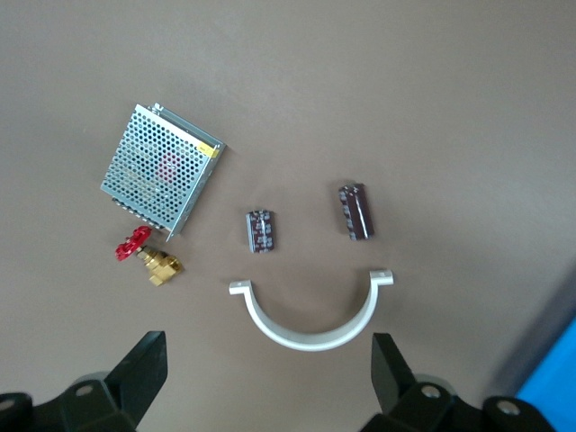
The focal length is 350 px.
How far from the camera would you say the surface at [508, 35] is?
366mm
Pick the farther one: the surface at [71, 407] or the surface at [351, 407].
The surface at [351, 407]
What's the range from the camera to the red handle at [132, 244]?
415mm
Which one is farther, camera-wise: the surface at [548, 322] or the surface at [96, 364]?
The surface at [96, 364]
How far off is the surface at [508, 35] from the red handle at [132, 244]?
478mm
